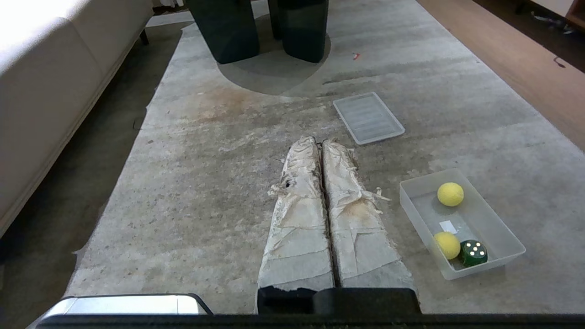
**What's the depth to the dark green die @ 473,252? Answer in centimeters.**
67.3 centimeters or so.

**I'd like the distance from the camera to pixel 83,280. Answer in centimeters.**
It's roughly 79.7 centimeters from the lens.

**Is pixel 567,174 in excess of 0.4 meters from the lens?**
Yes.

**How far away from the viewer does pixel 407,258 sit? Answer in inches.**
The camera is 29.0 inches from pixel 407,258.

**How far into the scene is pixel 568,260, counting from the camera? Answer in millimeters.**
Approximately 687 millimeters.

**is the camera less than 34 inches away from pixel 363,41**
No.

